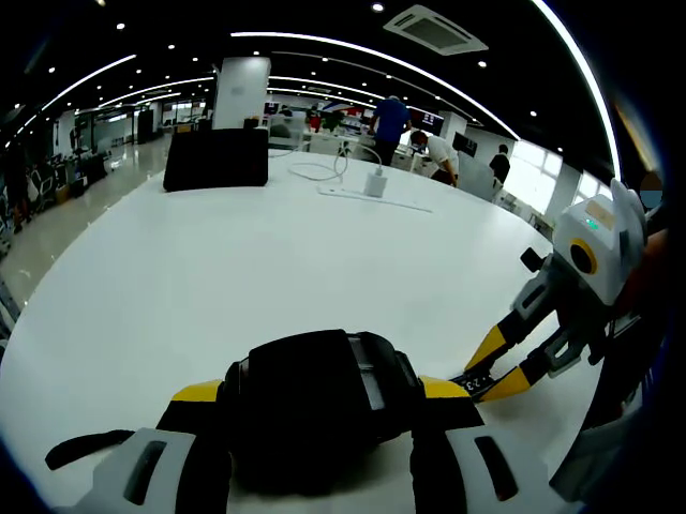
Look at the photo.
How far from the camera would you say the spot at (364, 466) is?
0.100m.
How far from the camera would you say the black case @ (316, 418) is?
0.054m.
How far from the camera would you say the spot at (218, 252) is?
0.240m.
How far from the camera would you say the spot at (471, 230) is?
0.507m.
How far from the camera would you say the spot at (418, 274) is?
0.281m.
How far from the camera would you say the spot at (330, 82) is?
4.568m.
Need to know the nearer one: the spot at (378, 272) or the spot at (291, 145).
The spot at (378, 272).
